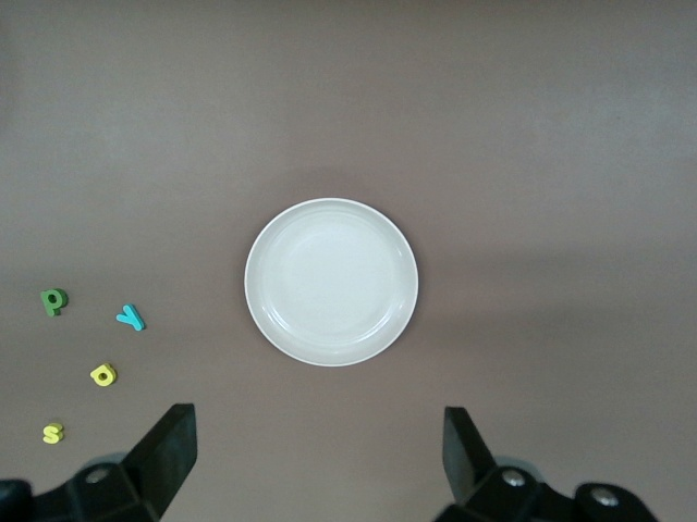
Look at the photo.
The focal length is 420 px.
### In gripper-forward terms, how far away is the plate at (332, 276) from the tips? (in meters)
0.339 m

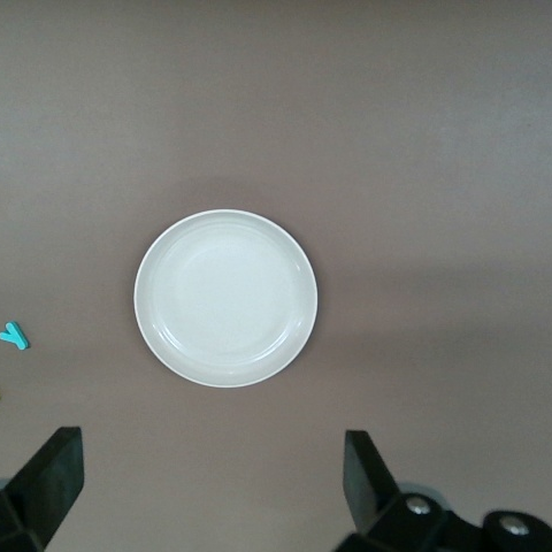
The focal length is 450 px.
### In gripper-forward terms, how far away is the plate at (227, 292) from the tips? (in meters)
0.339 m

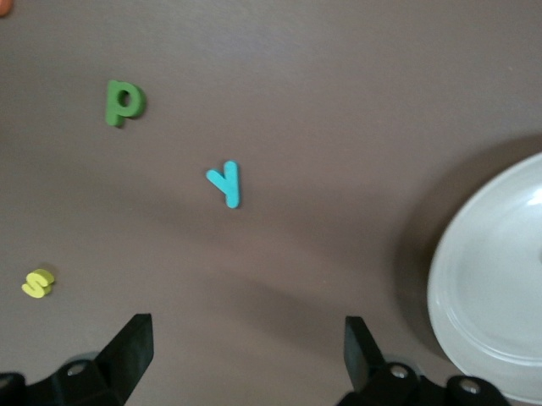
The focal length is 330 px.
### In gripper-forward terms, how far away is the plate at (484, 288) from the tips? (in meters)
0.079 m

